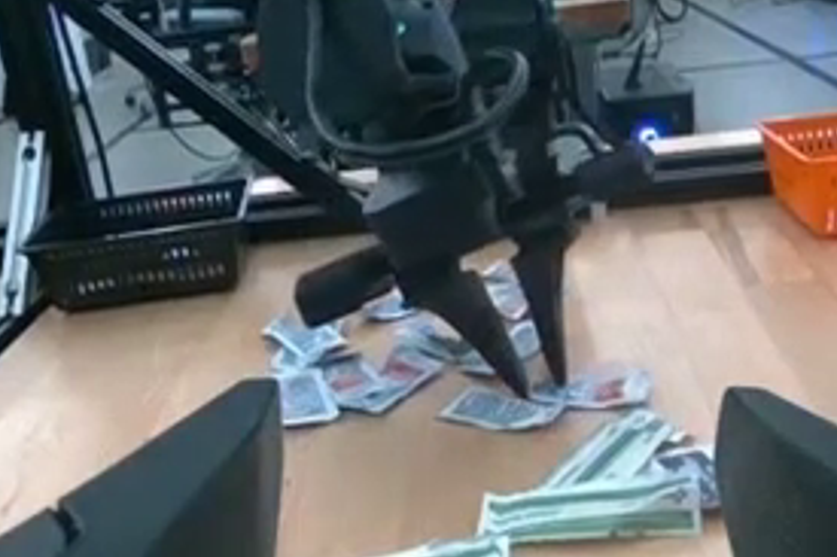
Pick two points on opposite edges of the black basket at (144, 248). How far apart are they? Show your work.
Actual span ≈ 14.2 cm
Opposite edges: (33, 263), (241, 233)
Apparent span = √((241 - 33)² + (263 - 233)²) = 210 px
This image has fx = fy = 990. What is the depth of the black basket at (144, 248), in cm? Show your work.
Depth = focal length · actual span / apparent span = 990 · 14.2 / 210 = 66.9 cm
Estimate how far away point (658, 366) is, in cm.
51.2
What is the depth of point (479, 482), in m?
0.430
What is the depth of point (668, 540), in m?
0.380
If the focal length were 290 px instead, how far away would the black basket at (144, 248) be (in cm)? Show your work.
Depth = focal length · actual span / apparent span = 290 · 14.2 / 210 = 19.6 cm
